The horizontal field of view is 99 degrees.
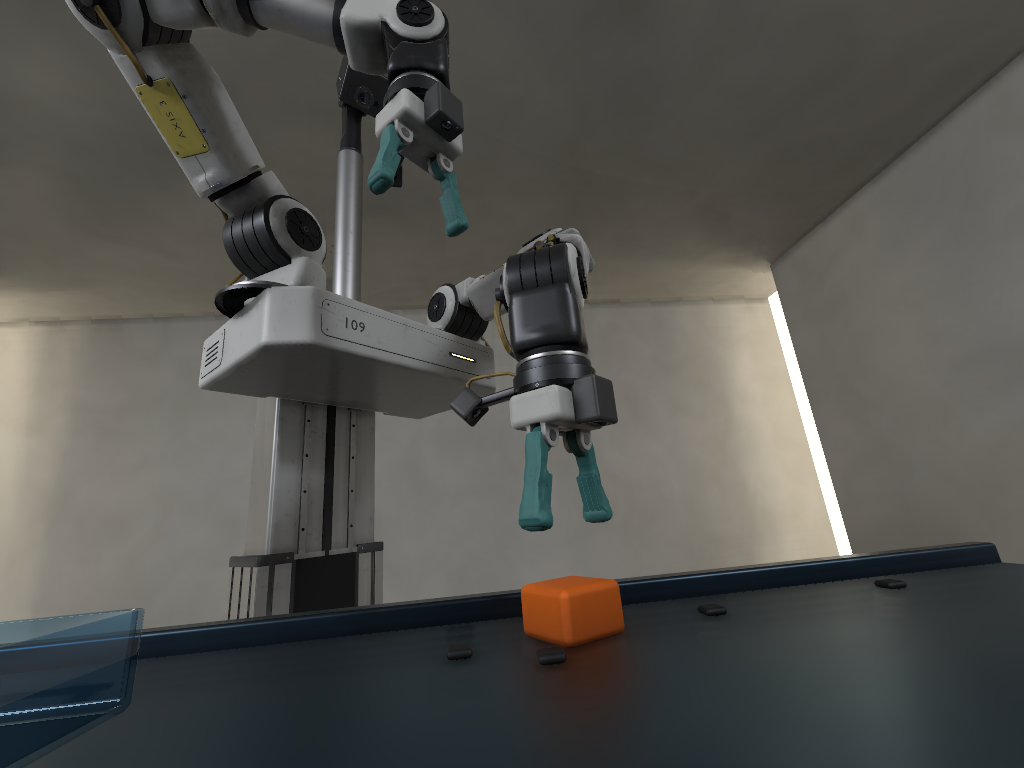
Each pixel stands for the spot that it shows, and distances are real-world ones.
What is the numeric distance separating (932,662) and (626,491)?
267.0cm

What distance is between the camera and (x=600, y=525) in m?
2.716

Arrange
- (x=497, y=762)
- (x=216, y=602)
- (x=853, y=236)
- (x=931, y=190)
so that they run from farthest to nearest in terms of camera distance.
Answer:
(x=216, y=602) > (x=853, y=236) > (x=931, y=190) > (x=497, y=762)

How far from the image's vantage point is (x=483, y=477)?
2737mm

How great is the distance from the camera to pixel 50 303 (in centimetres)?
258.5

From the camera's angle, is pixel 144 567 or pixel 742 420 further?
pixel 742 420

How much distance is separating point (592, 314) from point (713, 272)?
82.5 cm

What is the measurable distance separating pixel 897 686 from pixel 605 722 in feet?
0.456

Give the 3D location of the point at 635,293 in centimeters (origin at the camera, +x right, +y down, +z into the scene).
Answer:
(86.6, -63.5, 307.9)

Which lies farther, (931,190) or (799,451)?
(799,451)

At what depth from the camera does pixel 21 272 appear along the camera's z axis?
228.3 centimetres

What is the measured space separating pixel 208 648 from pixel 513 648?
0.915ft

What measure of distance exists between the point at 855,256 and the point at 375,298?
271.1 centimetres

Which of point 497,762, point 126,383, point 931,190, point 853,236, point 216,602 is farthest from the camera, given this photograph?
point 126,383

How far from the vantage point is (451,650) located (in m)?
0.299

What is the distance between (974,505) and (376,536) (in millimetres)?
2814

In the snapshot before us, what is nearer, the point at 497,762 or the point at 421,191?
the point at 497,762

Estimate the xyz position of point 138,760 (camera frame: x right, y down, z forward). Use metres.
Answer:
(-0.167, 0.169, 0.197)

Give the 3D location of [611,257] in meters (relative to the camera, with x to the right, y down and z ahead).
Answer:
(0.592, -0.752, 2.610)

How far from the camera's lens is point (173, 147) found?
525 millimetres

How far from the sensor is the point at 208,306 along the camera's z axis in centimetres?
276.8

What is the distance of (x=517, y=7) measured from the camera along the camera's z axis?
1285mm

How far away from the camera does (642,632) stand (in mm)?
327
